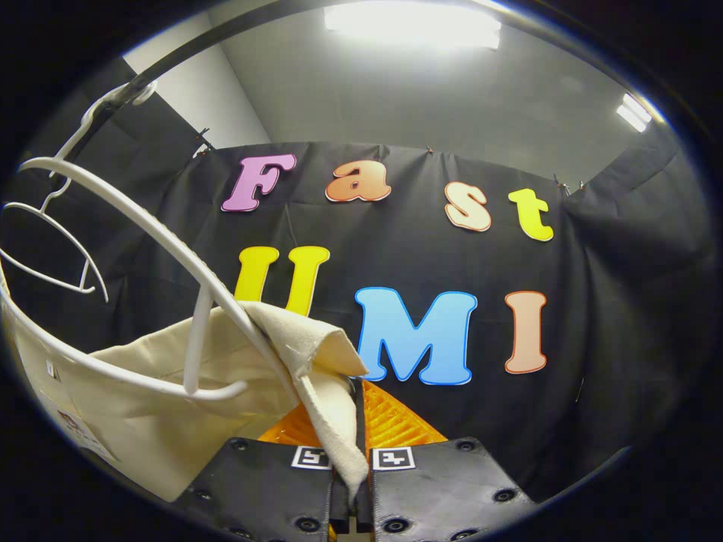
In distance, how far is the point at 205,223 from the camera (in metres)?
0.728

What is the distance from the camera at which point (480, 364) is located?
53.1cm

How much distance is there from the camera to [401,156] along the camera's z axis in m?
0.825

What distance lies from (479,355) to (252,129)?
9.512ft

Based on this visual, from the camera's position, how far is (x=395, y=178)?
0.774 metres

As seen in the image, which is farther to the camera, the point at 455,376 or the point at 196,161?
the point at 196,161

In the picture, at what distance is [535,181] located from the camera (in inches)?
31.41

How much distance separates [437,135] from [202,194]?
215.0 cm

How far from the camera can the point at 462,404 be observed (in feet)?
1.595

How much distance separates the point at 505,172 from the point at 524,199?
0.555ft

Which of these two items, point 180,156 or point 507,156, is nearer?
point 180,156

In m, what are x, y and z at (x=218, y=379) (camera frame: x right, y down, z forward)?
(-0.094, 0.081, 0.123)

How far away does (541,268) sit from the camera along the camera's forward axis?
642 millimetres

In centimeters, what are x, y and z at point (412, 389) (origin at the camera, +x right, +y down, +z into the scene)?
(12.6, 32.6, 51.0)

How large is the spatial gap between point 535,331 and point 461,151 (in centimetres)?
221.5

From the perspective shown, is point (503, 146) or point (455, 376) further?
point (503, 146)

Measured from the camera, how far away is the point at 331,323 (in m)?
0.585
